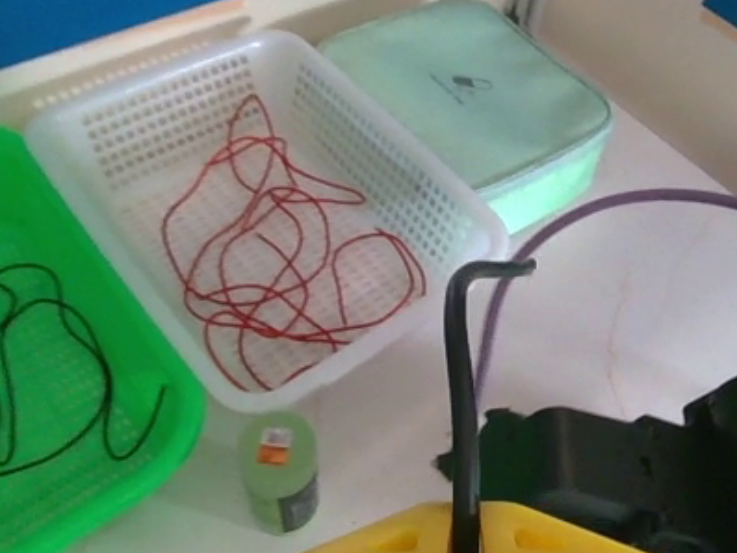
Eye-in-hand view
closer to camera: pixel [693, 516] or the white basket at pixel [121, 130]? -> Pixel [693, 516].
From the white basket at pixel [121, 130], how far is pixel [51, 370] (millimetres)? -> Roughly 221 millimetres.
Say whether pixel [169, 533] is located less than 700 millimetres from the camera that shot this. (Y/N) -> Y.
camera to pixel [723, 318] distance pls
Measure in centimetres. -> Roughly 66.7 centimetres.
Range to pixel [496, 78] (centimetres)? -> Roughly 72.4 centimetres.
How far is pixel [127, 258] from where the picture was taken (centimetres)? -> Roughly 55.4 centimetres.
